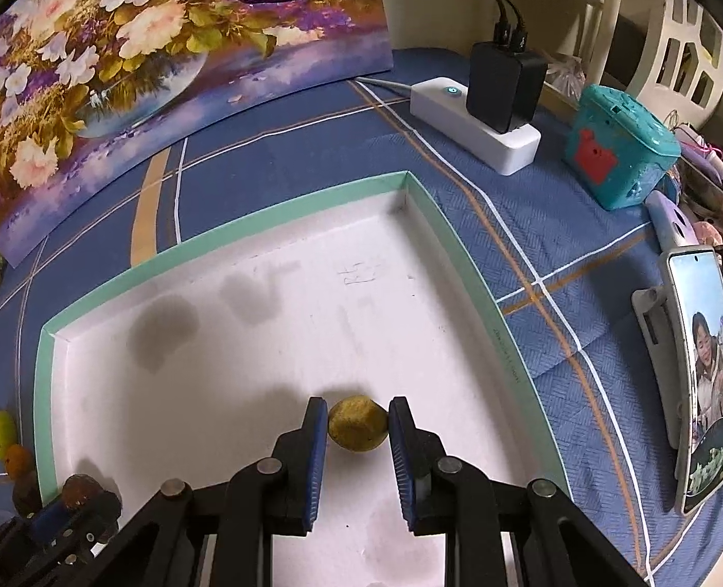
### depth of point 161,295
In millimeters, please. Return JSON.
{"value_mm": 177}

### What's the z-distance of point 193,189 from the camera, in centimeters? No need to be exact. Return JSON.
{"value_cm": 22}

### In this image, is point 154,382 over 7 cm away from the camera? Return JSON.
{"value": true}

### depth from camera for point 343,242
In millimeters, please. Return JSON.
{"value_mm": 183}

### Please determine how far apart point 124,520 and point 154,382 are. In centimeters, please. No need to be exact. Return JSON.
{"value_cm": 9}

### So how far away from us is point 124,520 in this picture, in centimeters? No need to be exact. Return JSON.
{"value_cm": 11}

